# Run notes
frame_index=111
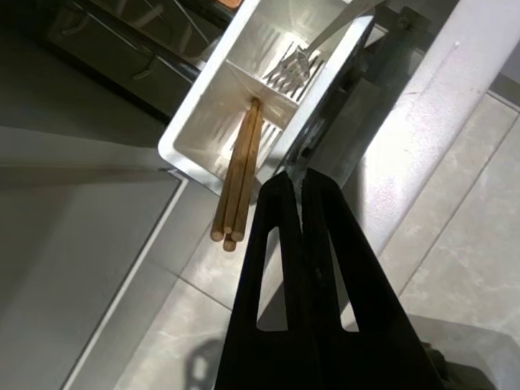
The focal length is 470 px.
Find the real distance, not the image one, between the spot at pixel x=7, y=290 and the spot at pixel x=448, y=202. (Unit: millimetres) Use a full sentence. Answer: The spot at pixel x=448, y=202 lies at a distance from the spot at pixel x=7, y=290 of about 761 millimeters.
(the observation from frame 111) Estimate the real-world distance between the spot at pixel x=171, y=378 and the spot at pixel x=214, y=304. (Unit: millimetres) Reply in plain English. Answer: Straight-line distance, the spot at pixel x=171, y=378 to the spot at pixel x=214, y=304: 184 millimeters.
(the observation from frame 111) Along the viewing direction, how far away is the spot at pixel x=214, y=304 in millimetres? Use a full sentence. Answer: The estimated depth of the spot at pixel x=214, y=304 from the camera is 896 millimeters.
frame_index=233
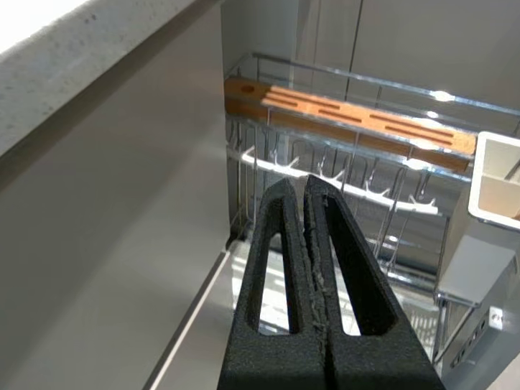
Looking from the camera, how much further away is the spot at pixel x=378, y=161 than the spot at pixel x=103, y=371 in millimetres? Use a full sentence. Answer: Taking the spot at pixel x=103, y=371 as the reference, the spot at pixel x=378, y=161 is farther away by 255 millimeters.
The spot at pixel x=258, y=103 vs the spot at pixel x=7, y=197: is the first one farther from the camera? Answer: Yes
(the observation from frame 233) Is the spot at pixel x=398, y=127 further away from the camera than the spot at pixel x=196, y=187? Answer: Yes
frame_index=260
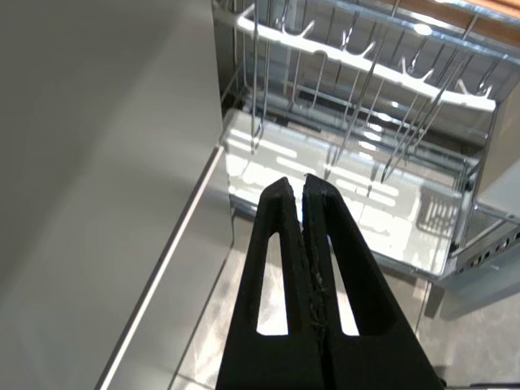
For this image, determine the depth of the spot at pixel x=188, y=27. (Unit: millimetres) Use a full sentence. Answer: The spot at pixel x=188, y=27 sits 329 millimeters from the camera.
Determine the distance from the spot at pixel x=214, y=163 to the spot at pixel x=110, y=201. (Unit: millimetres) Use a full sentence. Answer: In the real scene, the spot at pixel x=214, y=163 and the spot at pixel x=110, y=201 are separated by 222 millimeters, point to point.
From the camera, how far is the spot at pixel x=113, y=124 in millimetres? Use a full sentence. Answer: The estimated depth of the spot at pixel x=113, y=124 from the camera is 273 millimeters.
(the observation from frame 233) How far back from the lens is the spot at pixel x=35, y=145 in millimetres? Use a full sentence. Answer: The depth of the spot at pixel x=35, y=145 is 247 millimeters.
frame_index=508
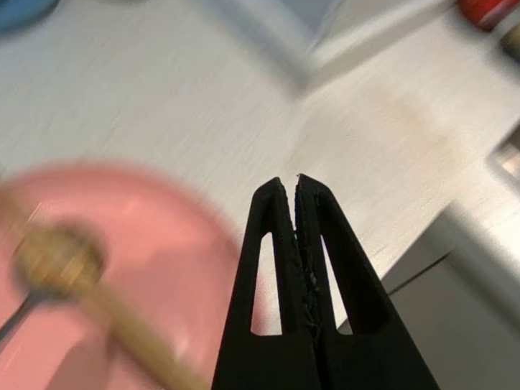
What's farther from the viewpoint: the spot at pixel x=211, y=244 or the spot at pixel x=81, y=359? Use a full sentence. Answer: Comparing the spot at pixel x=81, y=359 and the spot at pixel x=211, y=244, the more distant object is the spot at pixel x=211, y=244.
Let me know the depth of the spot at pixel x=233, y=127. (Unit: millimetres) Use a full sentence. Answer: Looking through the camera, the spot at pixel x=233, y=127 is about 452 millimeters away.
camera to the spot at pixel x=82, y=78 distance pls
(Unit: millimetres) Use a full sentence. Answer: Looking through the camera, the spot at pixel x=82, y=78 is about 434 millimeters away.
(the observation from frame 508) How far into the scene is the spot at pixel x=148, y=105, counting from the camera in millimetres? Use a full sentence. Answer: By my estimate, the spot at pixel x=148, y=105 is 440 millimeters from the camera.
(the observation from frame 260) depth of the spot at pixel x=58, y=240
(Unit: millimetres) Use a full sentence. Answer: In camera coordinates, the spot at pixel x=58, y=240 has a depth of 259 millimeters.
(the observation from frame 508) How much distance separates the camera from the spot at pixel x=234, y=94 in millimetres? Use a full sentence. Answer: The spot at pixel x=234, y=94 lies at roughly 471 millimeters from the camera.
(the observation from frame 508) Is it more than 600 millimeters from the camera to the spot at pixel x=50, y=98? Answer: No
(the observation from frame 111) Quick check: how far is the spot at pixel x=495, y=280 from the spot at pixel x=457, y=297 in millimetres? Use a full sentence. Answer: The vector from the spot at pixel x=495, y=280 to the spot at pixel x=457, y=297 has a length of 74 millimeters.
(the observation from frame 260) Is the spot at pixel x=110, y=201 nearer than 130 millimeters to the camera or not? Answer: No
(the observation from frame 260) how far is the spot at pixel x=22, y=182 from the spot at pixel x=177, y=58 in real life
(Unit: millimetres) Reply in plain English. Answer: Straight-line distance, the spot at pixel x=177, y=58 to the spot at pixel x=22, y=182: 158 millimeters.
